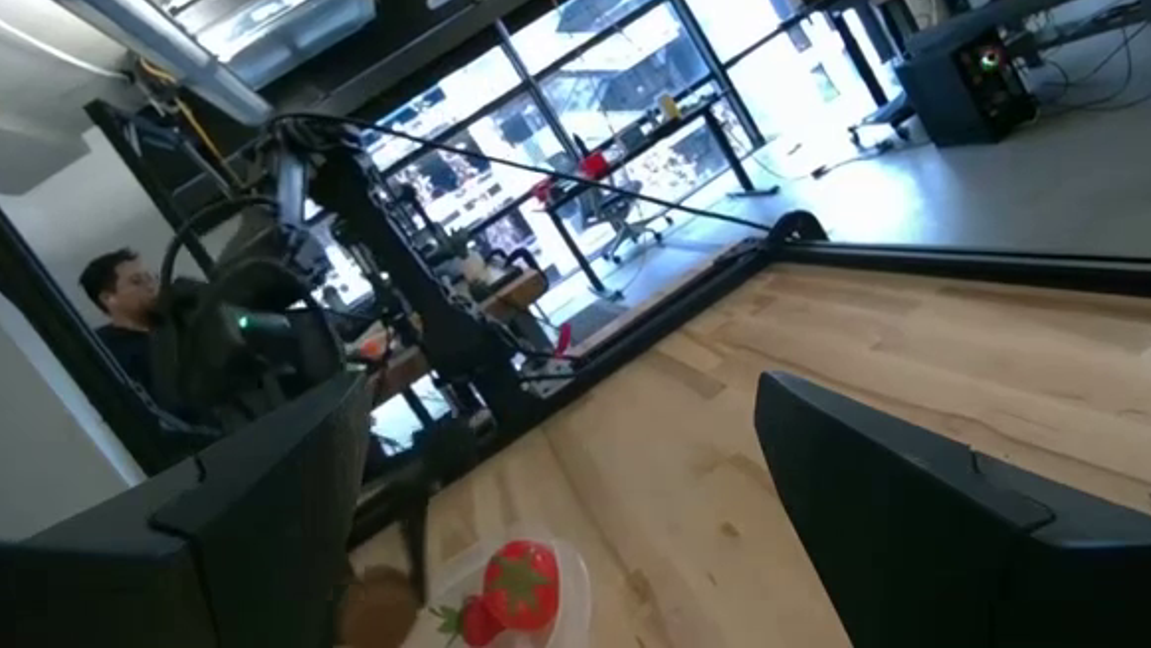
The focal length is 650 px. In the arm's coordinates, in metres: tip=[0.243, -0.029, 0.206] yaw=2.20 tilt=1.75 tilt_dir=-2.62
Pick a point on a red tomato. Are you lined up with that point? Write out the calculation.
Red tomato: at (520, 575)
Where the gripper would land if it went straight down: below the image
Offset right in the image: about -0.120 m
Offset up in the image: about 0.273 m
Image right, in the arm's axes = (cos(yaw), sin(yaw)) = (cos(2.20), sin(2.20)) = (-0.589, 0.808)
Image up, in the arm's axes = (-sin(yaw), cos(yaw)) = (-0.808, -0.589)
Move = offset right * image right + offset up * image up = -0.120 * (-0.589, 0.808) + 0.273 * (-0.808, -0.589) = (-0.150, -0.258) m
New position = tip + move = (0.243, -0.029) + (-0.150, -0.258) = (0.093, -0.287) m
Distance to move = sqrt((-0.150)^2 + (-0.258)^2) = 0.298 m
Lined up (within 0.02 m)? 0.298 >= 0.02, so no
